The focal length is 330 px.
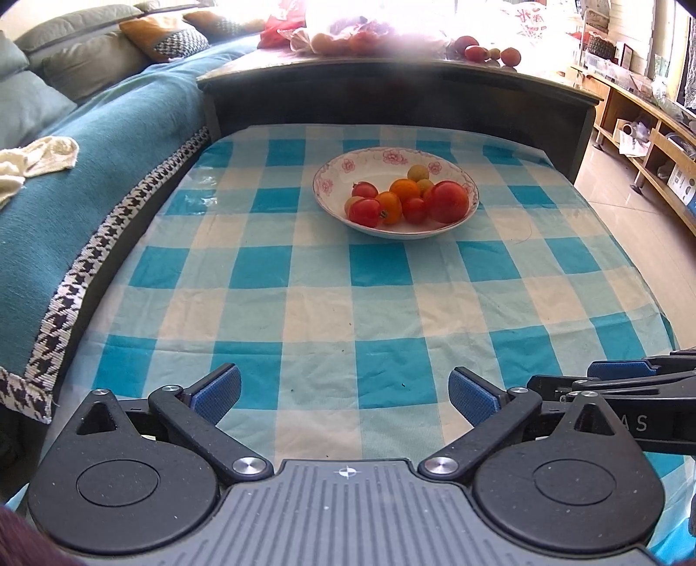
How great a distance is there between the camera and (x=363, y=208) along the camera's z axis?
0.962 ft

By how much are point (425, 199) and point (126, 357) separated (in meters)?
0.310

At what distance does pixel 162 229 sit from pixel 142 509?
354 mm

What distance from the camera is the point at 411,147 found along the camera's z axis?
45.0 cm

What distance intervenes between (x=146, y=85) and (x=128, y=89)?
54mm

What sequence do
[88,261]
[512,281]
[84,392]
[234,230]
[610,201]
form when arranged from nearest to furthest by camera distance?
[84,392], [88,261], [512,281], [234,230], [610,201]

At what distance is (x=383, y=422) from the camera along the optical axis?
8.06 inches

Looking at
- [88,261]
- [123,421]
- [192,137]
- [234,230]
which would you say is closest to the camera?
[123,421]

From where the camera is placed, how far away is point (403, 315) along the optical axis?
26.4 cm

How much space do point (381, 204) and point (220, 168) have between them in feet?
0.842

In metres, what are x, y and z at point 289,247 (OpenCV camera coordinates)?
(-0.057, -0.048, 0.318)

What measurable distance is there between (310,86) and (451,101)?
8.09 inches

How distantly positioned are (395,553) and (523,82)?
52.9cm

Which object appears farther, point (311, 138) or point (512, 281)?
point (311, 138)

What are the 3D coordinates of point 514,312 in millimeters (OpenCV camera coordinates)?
(147, 15, 259)

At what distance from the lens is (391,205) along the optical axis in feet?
1.014

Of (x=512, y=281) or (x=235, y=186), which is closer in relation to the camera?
(x=512, y=281)

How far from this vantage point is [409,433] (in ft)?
0.651

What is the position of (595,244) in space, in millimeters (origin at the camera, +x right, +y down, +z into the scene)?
(298, -62, 304)

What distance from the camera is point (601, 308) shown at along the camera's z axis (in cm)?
24.9

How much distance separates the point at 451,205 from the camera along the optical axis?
0.285 metres

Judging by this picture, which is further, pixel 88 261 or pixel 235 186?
pixel 235 186

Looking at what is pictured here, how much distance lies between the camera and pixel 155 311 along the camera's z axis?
25.9 cm
